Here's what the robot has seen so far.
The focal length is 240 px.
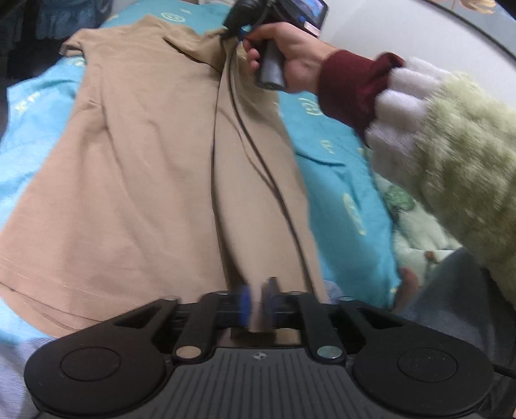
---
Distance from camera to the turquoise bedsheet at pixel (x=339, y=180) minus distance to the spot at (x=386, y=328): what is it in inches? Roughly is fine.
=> 11
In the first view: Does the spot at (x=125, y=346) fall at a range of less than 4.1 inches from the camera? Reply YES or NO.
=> YES
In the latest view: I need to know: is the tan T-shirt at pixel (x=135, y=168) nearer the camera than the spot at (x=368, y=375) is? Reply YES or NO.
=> NO
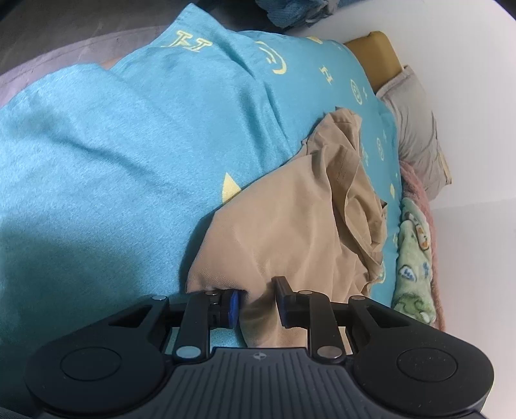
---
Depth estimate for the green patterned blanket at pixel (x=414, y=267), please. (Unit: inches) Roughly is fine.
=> 27
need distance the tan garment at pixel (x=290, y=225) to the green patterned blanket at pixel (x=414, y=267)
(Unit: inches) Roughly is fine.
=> 28
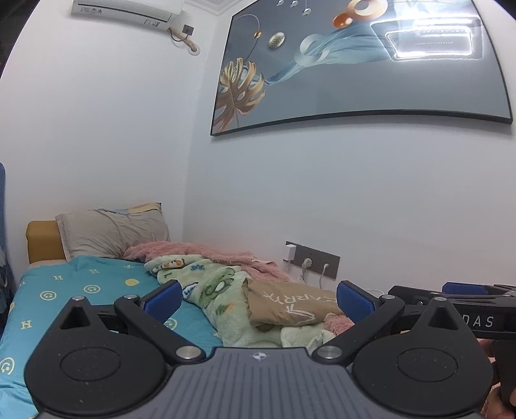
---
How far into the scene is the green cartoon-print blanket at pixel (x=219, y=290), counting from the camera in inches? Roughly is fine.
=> 30
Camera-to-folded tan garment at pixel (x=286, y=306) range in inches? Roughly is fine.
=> 21
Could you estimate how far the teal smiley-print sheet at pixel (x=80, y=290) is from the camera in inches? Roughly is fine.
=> 29
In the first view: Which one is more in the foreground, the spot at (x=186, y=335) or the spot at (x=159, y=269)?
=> spot at (x=186, y=335)
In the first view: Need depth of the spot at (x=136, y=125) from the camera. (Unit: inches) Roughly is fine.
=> 8
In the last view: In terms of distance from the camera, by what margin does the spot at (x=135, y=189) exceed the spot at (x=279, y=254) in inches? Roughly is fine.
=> 14
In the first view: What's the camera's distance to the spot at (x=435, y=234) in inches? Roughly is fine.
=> 15
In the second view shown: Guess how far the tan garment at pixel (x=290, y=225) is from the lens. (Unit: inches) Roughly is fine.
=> 7
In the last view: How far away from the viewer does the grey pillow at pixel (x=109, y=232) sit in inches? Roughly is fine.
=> 45
